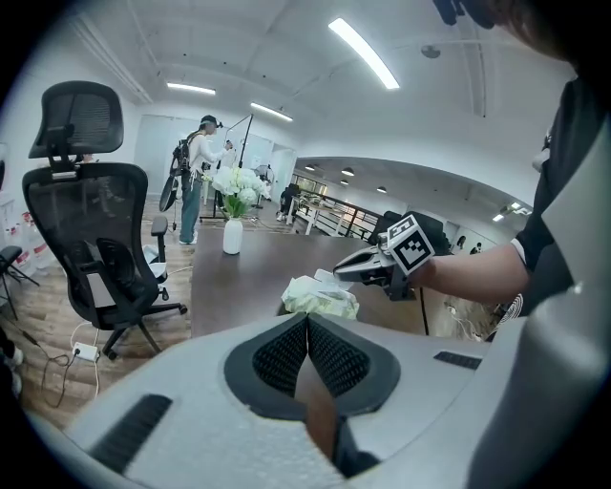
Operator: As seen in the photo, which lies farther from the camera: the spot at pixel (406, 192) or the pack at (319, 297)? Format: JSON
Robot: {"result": "spot at pixel (406, 192)"}
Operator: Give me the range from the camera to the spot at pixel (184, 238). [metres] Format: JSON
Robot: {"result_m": 1.695}
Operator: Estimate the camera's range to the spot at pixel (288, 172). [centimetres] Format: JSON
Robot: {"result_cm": 491.3}
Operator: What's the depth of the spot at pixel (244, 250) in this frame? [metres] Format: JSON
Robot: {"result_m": 0.520}
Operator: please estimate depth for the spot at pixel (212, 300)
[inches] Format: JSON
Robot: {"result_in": 11.0}
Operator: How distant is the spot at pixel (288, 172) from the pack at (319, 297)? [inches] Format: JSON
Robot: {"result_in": 210.8}
